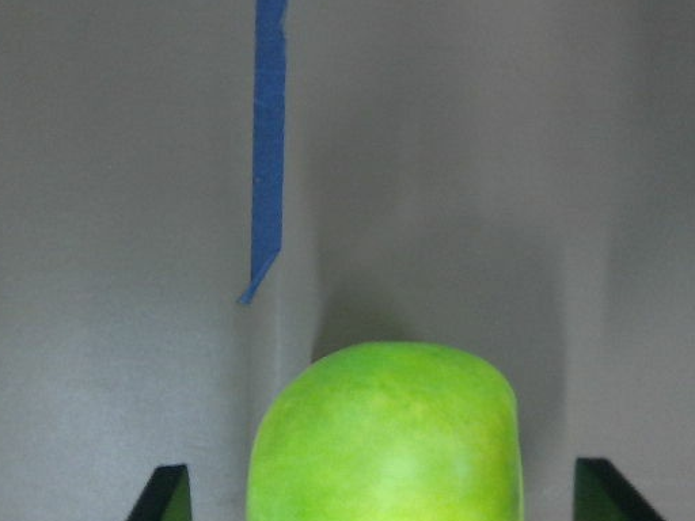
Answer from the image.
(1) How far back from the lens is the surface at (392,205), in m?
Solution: 0.203 meters
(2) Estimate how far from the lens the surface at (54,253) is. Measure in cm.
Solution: 20.6 centimeters
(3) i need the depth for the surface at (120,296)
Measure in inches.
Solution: 8.2 inches
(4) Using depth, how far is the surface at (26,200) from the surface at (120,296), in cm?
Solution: 4.3 centimeters
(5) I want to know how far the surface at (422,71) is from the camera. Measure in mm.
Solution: 196 millimeters
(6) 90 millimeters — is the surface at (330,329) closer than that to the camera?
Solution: No
